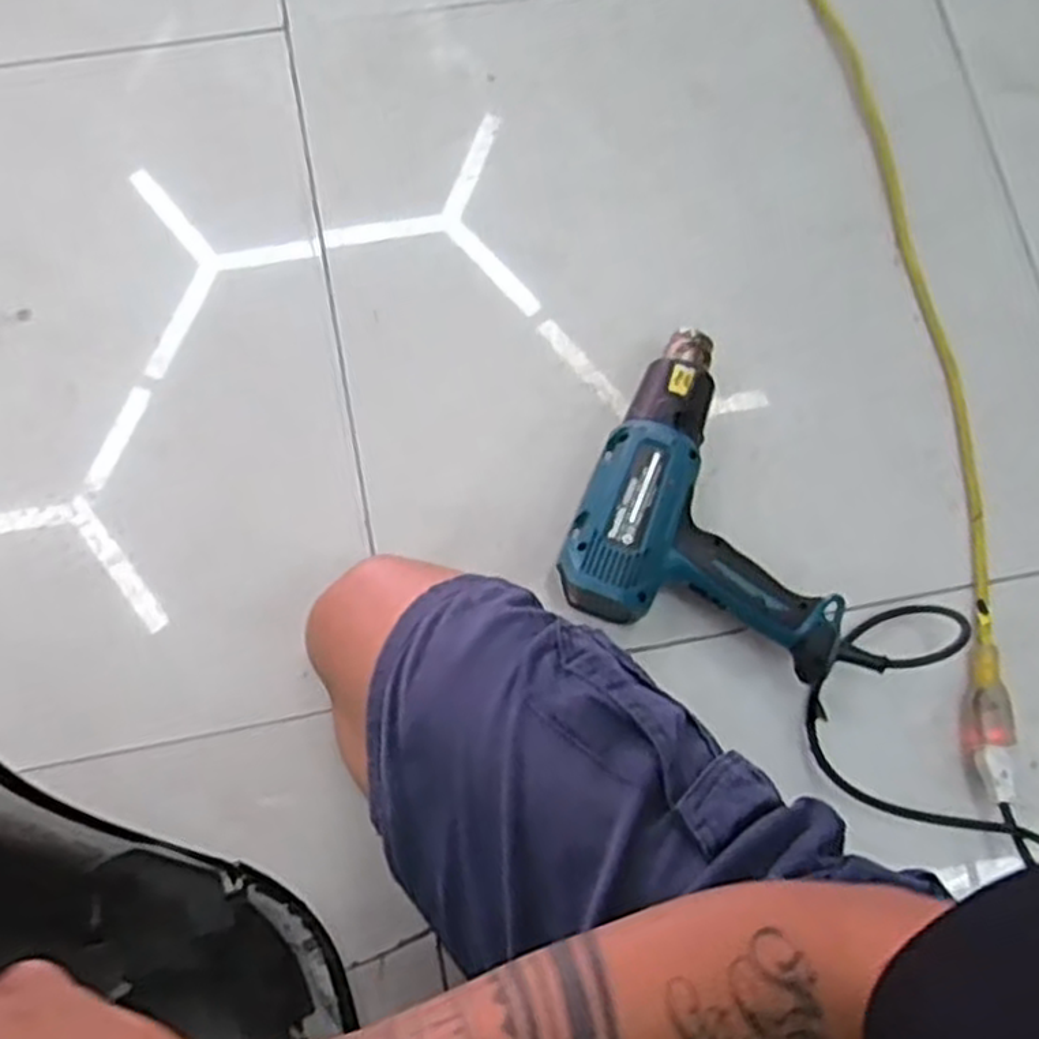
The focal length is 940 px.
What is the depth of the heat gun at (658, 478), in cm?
70.5
